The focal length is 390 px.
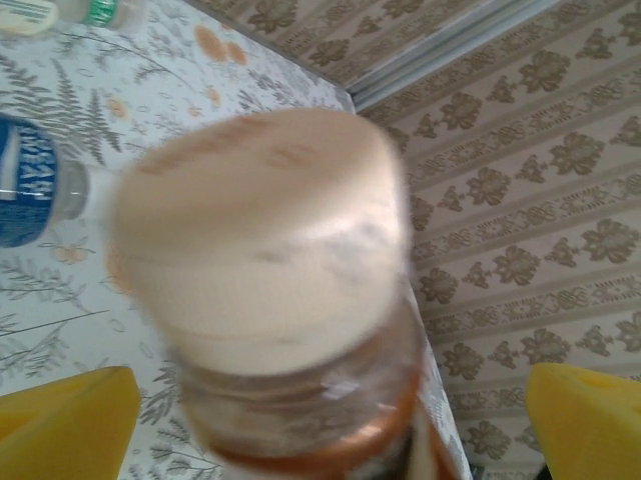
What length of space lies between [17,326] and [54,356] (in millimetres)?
24

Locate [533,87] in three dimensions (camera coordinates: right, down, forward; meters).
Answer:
(0.333, -0.244, 0.614)

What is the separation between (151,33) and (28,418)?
0.366 meters

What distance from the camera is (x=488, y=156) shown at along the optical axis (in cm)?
65.4

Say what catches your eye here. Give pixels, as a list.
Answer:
- cream cap (261, 230)

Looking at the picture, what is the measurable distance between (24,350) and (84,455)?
0.544 ft

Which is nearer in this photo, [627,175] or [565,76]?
[627,175]

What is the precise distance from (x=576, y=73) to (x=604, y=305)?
1.155 ft

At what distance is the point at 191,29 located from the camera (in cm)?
39.2

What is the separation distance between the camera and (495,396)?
2.171 ft

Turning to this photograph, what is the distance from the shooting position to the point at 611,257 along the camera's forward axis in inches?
22.44

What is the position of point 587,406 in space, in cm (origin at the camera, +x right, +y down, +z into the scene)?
(5.0, 3.2, 7.3)

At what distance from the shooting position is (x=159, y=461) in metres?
0.238

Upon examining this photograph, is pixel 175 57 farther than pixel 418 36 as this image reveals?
No

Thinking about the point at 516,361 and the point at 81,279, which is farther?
the point at 516,361

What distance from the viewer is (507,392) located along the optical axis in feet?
2.136

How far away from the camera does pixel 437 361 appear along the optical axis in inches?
28.07

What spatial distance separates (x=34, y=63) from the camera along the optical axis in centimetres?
25.0
